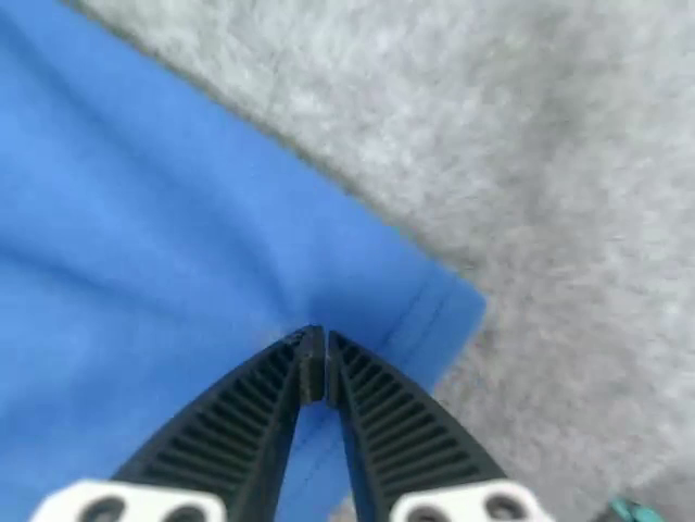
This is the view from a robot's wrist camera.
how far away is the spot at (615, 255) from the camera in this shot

159 millimeters

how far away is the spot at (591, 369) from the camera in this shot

163 millimeters

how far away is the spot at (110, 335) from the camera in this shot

128 millimeters

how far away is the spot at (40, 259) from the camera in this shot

122 millimeters

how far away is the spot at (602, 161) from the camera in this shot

153 millimeters

